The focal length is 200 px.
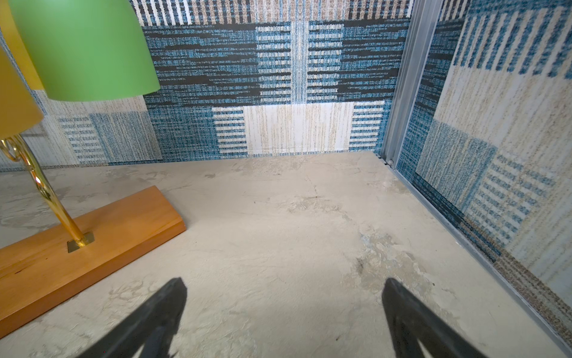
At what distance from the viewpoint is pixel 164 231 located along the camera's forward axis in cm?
26.9

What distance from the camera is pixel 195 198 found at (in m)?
0.356

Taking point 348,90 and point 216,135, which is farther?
point 216,135

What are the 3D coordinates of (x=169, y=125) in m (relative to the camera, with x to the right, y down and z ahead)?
(-0.269, -0.116, 0.464)

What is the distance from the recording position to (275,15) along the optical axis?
37.8 centimetres

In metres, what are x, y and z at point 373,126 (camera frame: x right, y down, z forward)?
(0.212, -0.120, 0.493)

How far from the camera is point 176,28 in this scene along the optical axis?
37.9 cm

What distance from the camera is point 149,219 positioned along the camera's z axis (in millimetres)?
284

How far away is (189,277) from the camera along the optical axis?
9.33 inches

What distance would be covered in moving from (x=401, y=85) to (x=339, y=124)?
0.147 m

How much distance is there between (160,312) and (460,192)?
428mm

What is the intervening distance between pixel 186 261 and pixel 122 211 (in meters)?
0.136

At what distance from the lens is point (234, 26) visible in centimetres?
38.4

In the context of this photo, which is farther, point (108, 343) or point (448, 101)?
point (448, 101)

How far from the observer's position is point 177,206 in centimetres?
33.9

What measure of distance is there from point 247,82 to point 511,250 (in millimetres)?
497

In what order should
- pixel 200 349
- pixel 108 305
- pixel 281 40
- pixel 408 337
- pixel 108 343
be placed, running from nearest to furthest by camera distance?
pixel 108 343 → pixel 408 337 → pixel 200 349 → pixel 108 305 → pixel 281 40

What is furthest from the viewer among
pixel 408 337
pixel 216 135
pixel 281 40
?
pixel 216 135

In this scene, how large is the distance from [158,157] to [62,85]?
36.9 centimetres

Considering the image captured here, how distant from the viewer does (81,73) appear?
0.502 ft

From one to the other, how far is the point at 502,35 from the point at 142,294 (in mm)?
528

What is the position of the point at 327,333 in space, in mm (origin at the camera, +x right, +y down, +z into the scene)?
(38, 134, 191)

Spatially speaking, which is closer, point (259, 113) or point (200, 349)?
point (200, 349)
